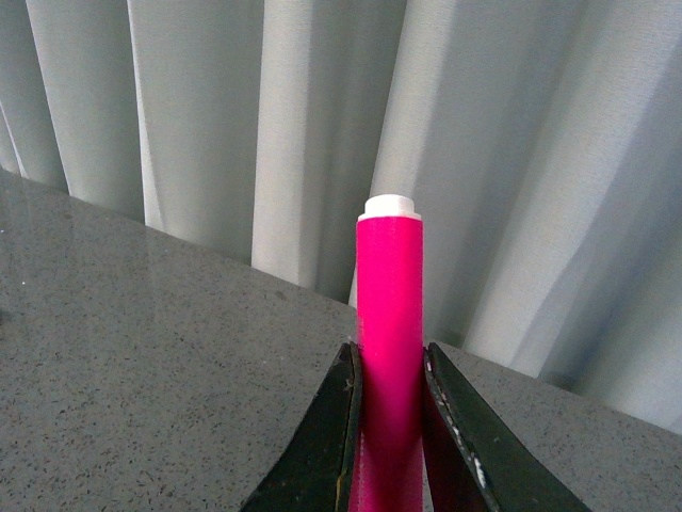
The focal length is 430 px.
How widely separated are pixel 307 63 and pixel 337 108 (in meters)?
0.06

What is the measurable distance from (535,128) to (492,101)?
0.05m

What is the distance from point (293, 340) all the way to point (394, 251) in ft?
1.00

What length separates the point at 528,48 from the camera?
1.048ft

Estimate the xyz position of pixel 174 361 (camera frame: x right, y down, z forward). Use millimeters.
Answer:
(-135, 80, 341)

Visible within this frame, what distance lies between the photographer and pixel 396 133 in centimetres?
34.4

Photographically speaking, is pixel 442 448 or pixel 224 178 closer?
pixel 442 448

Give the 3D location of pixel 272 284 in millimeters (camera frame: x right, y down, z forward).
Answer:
(-74, 25, 456)

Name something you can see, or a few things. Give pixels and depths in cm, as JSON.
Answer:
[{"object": "pink pen", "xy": [388, 319], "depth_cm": 8.9}]

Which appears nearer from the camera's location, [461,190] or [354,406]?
[354,406]

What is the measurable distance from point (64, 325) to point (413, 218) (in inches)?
14.57

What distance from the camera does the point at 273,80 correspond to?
365 millimetres

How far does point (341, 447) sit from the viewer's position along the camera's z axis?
6.7cm

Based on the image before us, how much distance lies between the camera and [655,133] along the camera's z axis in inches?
10.96

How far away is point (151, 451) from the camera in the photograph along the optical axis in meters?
0.27

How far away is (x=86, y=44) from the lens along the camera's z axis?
0.46 metres

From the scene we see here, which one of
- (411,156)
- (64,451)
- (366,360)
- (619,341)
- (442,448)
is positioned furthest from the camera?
(619,341)

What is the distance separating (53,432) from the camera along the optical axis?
273 mm
